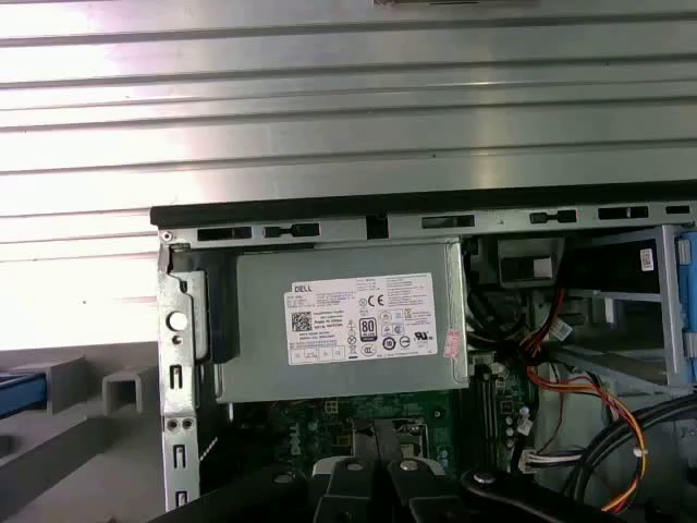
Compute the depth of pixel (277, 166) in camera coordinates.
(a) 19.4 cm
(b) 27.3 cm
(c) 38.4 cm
(c)
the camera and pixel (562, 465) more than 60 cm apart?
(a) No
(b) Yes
(a)
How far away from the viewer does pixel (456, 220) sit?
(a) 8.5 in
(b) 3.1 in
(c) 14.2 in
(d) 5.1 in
(a)
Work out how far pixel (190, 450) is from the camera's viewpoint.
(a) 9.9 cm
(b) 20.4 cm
(b)
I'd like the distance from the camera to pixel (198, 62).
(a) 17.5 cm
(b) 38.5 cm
(b)
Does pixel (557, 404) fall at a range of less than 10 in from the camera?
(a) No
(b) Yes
(a)
